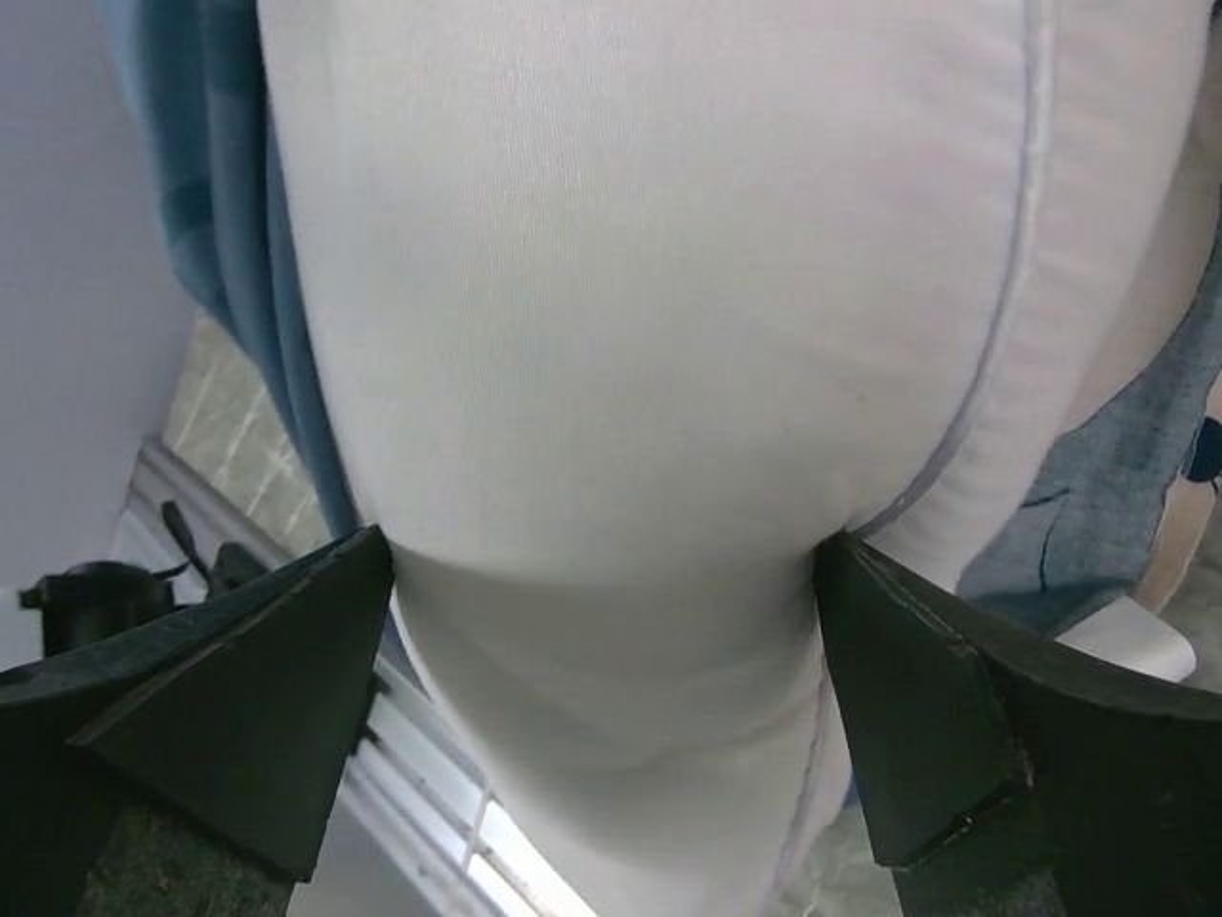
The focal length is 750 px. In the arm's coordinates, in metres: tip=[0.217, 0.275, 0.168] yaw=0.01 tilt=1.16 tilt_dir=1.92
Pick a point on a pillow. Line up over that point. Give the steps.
Pillow: pixel (631, 344)
Where the gripper would land: (599, 547)
Offset right in the picture ≈ 0.034 m
Offset up in the picture ≈ 0.027 m
Picture right, in the arm's axes = (cos(yaw), sin(yaw)) = (cos(0.01), sin(0.01)) = (1.000, 0.010)
Picture up, in the arm's axes = (-sin(yaw), cos(yaw)) = (-0.010, 1.000)
Move = offset right * picture right + offset up * picture up = 0.034 * (1.000, 0.010) + 0.027 * (-0.010, 1.000) = (0.034, 0.027) m
Goal = tip + move = (0.217, 0.275) + (0.034, 0.027) = (0.251, 0.302) m
Length of the move = sqrt(0.034^2 + 0.027^2) = 0.043 m
Lined up before the move (within 0.02 m)? 0.043 >= 0.02, so no
